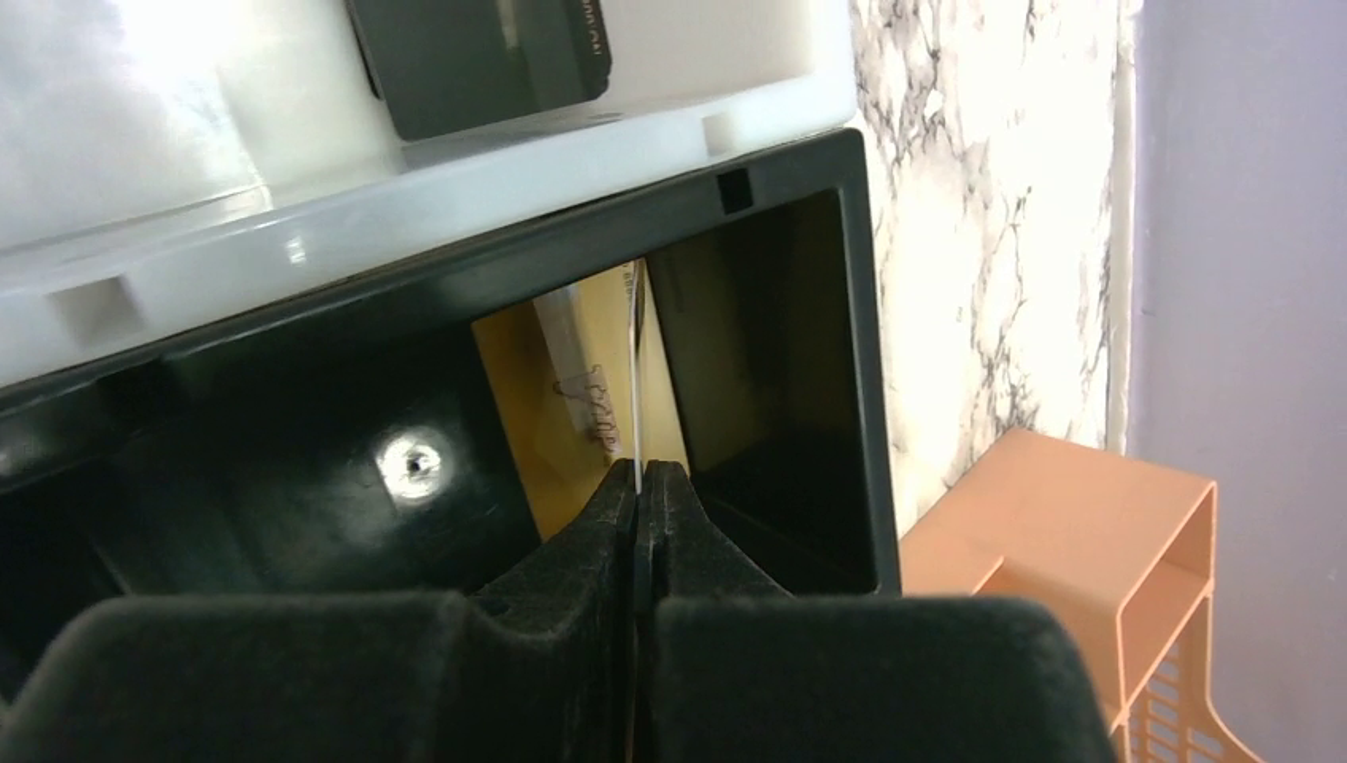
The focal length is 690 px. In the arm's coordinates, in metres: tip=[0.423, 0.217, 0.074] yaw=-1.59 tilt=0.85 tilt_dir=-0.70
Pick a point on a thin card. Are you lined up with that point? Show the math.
Thin card: at (637, 366)
Spot straight below the gripper: (538, 413)
Error right in the image ≈ 0.032 m
Error up in the image ≈ 0.009 m
Image right, in the arm's axes = (cos(yaw), sin(yaw)) = (cos(-1.59), sin(-1.59)) = (-0.019, -1.000)
Image up, in the arm's axes = (-sin(yaw), cos(yaw)) = (1.000, -0.019)
Move = error right × image right + error up × image up = 0.032 × (-0.019, -1.000) + 0.009 × (1.000, -0.019) = (0.008, -0.032) m
New position = tip + move = (0.423, 0.217) + (0.008, -0.032) = (0.431, 0.185) m
Length of the move = √(0.008² + (-0.032)²) = 0.033 m
Lined up (within 0.02 m)? 0.033 ≥ 0.02, so no
